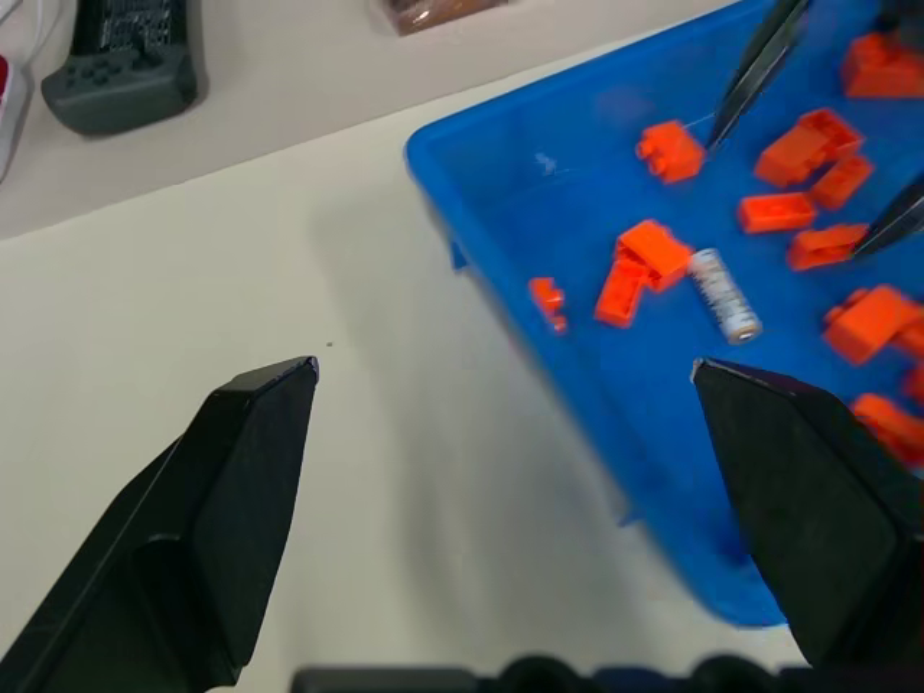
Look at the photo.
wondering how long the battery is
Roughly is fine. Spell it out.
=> Five centimetres.
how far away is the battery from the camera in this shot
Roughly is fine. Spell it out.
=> Twenty-four centimetres.
